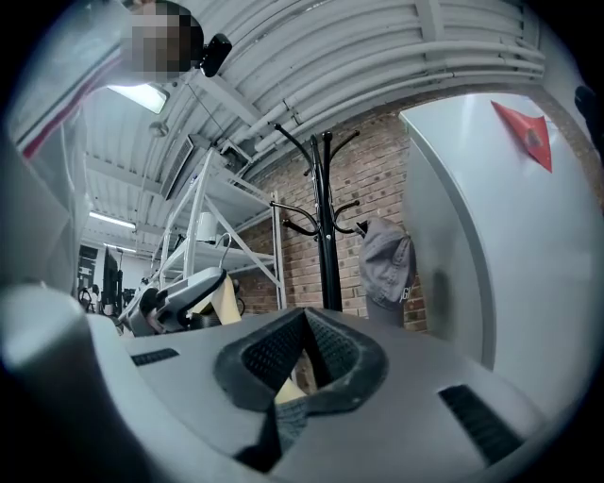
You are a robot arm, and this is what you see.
Quick check: how far is the surface at <298, 331> from the surface at <324, 170>?
A) 656mm B) 329mm
B
Estimate how far from the lens the surface at <232, 262> is.
A) 1771mm B) 1055mm
B
How far away from the viewer does the surface at <324, 170> sit?
A) 322mm B) 35mm C) 153mm D) 73mm
A
Is the distance from the camera to the surface at <298, 331> greater than the distance to the surface at <414, 271>?
A) No B) Yes
A
Distance of the surface at <289, 151> from the lens?
A) 2825mm B) 1427mm C) 721mm D) 5594mm
B
Would the surface at <395, 154> be more than 400mm from the camera in this shot?
A) Yes B) No
A
